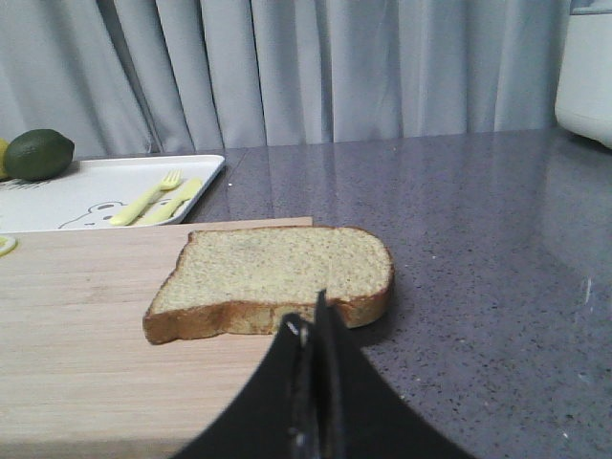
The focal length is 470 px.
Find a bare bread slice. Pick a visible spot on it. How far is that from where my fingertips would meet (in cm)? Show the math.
Where the fingertips would meet: at (315, 347), depth ≈ 11.7 cm
Bare bread slice: at (236, 279), depth ≈ 28.6 cm
Forward = object depth − fingertip depth = 28.6 − 11.7 = 16.9 cm
Right of the fingertips ≈ -4.3 cm
Down from the fingertips ≈ 0.5 cm
Total distance = √(forward² + right² + down²) = √(16.9² + (-4.3)² + 0.5²) = 17.4 cm
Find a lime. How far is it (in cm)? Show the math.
Location: (39, 155)
Edge pixels: (39, 129), (39, 180)
Size in pixels = 180 − 129 = 51 px
Real size ≈ 6.8 cm
Distance = focal length × real size ÷ size in pixels = 470 × 6.8 ÷ 51 = 62.7 cm
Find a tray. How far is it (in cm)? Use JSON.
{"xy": [79, 200], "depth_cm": 55.6}
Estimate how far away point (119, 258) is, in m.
0.367
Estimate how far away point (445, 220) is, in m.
0.438
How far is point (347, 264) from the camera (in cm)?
29.7
